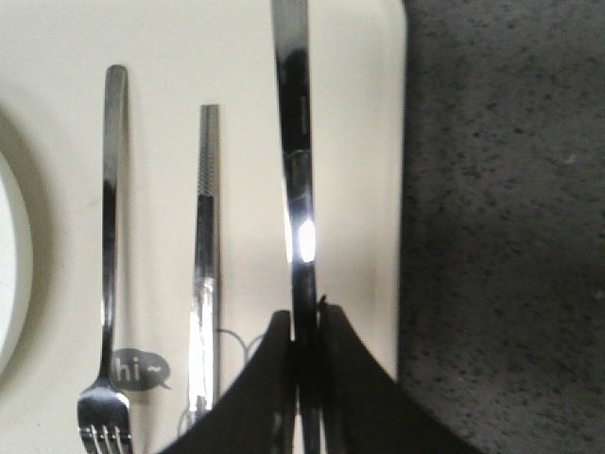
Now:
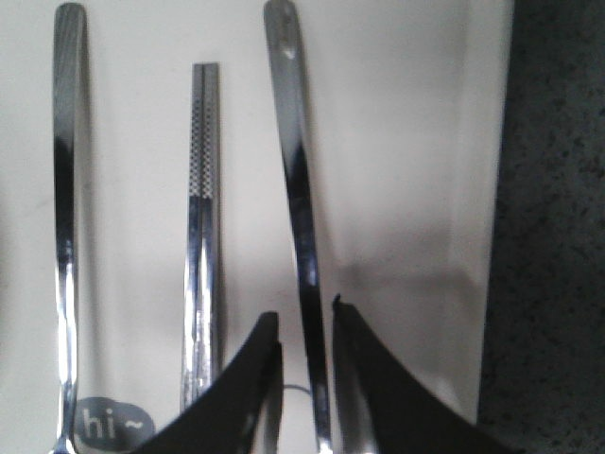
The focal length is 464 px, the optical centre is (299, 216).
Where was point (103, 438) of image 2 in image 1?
[130, 380]
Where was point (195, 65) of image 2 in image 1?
[202, 106]
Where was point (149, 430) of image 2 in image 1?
[165, 373]
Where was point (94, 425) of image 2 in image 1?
[123, 370]
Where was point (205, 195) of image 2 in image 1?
[209, 194]
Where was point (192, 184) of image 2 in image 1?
[199, 187]
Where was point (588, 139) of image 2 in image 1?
[467, 153]
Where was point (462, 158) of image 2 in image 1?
[384, 166]
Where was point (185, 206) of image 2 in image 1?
[195, 204]
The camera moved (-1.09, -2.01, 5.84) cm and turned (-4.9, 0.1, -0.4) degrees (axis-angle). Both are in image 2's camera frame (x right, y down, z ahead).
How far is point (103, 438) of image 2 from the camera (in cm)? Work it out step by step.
In image 1: (130, 380)
Lens distortion: small
With the camera's turn undone = (130, 380) rotated by (4.9, -0.1, 0.4) degrees = (132, 336)
Shift in y = 336 - 438 = -102 px
Pixels from centre = 336 - 216 = 120 px
Depth = (focal length * move down - pixels from centre * move ahead) / shift = (464 * (-2.01) - 120 * 5.84) / (-102) = (-932.64 - 700.8) / (-102) = -1633.44 / (-102) = 16.0 cm
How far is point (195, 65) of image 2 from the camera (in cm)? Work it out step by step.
In image 1: (202, 106)
Lens distortion: small
With the camera's turn undone = (202, 106) rotated by (4.9, -0.1, 0.4) degrees = (200, 62)
Shift in x = 200 - 195 = 5 px, too small to triangulate
Depth by eye: about 14.4 cm
